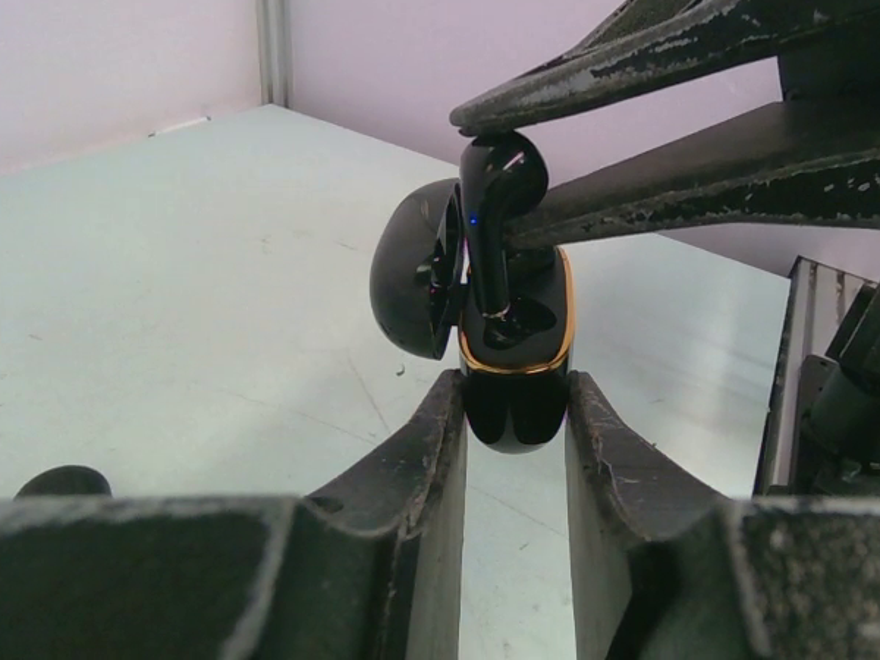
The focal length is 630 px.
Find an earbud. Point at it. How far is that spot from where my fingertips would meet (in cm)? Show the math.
Where the fingertips would meet: at (523, 384), depth ~ 14.9 cm
Earbud: at (500, 160), depth ~ 10.3 cm
Forward = object depth - fingertip depth = 10.3 - 14.9 = -4.6 cm
Right of the fingertips ~ -0.3 cm
Down from the fingertips ~ -4.2 cm
Total distance = sqrt(forward**2 + right**2 + down**2) = sqrt((-4.6)**2 + (-0.3)**2 + (-4.2)**2) = 6.2 cm
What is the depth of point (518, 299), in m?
0.120
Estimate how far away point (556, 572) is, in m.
0.338
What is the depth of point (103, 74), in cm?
65.3
